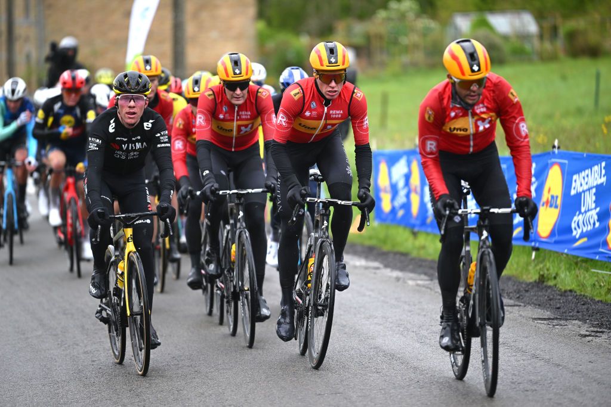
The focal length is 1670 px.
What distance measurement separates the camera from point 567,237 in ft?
61.8

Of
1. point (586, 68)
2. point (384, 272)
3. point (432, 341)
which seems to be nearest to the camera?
point (432, 341)

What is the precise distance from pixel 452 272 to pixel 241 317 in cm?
517

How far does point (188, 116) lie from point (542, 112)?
21972mm

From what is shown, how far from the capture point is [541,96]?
48.0 metres

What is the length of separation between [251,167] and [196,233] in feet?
4.49

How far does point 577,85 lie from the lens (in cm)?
5281

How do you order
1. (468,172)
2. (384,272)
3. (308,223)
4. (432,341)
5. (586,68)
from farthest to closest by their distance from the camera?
(586,68)
(384,272)
(308,223)
(432,341)
(468,172)

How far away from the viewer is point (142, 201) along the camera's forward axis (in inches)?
571

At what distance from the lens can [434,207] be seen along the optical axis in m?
11.8

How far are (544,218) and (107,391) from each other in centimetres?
864

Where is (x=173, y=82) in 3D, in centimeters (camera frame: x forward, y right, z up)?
(2431, -192, 176)

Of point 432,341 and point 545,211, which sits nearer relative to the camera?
point 432,341

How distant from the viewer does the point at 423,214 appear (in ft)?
84.9

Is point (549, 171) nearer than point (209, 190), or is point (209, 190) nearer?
point (209, 190)

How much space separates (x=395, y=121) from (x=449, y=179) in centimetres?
4418

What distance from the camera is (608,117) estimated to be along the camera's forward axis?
22.9 metres

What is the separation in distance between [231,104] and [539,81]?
4269 centimetres

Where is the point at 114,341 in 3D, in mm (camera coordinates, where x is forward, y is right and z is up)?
(14297, -1631, -1184)

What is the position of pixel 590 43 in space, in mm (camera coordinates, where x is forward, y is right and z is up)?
(73187, 12479, 7004)

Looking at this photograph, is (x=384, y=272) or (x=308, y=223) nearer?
(x=308, y=223)

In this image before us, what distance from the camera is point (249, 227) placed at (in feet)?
51.2

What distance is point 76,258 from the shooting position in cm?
2209
